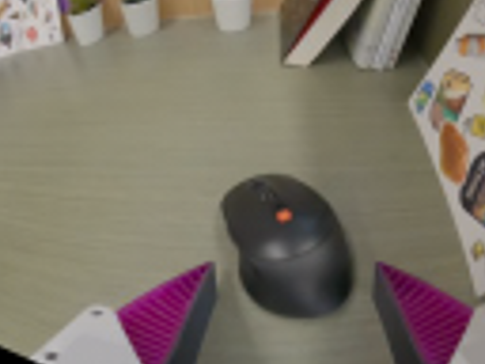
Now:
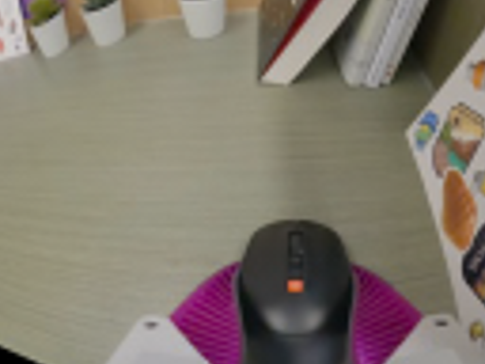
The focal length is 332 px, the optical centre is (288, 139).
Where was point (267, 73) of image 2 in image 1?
[288, 57]
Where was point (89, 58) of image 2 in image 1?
[122, 48]
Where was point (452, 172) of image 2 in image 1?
[447, 124]
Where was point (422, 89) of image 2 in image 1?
[421, 70]
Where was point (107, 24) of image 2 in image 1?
[143, 18]
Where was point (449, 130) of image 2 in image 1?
[442, 92]
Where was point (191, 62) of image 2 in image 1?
[222, 49]
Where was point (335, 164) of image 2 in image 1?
[348, 123]
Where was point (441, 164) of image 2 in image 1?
[437, 120]
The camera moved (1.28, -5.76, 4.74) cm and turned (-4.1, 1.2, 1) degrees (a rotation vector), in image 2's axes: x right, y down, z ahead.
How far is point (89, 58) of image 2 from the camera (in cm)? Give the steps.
In image 1: (122, 48)
Lens distortion: too large to triangulate
Depth by eye ≈ 38.1 cm
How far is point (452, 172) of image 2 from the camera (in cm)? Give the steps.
In image 1: (447, 124)
Lens distortion: too large to triangulate
Depth by eye ≈ 21.7 cm
